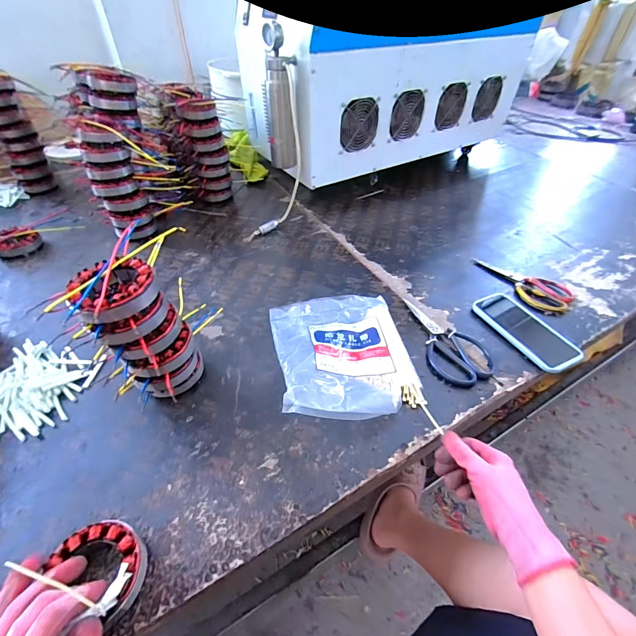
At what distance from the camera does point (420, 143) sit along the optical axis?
94.7 centimetres

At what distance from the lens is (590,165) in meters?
1.201

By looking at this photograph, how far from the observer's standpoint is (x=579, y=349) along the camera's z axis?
1.730ft

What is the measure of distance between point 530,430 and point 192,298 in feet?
3.354

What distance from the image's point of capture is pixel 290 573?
660 millimetres

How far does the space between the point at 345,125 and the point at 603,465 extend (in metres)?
1.149

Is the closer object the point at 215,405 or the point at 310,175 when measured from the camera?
the point at 215,405

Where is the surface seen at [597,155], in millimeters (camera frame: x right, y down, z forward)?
(1028, -598, 1233)

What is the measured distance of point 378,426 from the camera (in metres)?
0.442

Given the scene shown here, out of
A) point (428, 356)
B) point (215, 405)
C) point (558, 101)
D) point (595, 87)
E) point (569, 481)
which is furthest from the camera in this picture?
point (595, 87)

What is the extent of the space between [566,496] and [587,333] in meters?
0.594

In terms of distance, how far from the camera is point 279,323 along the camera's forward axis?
0.568 m

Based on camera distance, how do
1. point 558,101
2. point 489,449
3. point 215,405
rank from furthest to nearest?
1. point 558,101
2. point 215,405
3. point 489,449

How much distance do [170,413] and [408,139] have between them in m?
0.892

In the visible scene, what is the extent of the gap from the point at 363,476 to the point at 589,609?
0.702 ft

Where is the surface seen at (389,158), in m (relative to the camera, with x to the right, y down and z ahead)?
(0.198, -0.440, 0.927)

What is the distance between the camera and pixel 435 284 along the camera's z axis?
0.661 meters

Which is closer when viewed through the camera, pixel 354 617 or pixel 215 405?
pixel 215 405

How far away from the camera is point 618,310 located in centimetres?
60.5

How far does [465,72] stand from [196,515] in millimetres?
1133

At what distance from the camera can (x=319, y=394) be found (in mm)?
415

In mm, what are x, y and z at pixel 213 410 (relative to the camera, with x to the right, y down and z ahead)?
(-142, 126, 458)

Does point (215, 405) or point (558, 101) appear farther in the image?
point (558, 101)
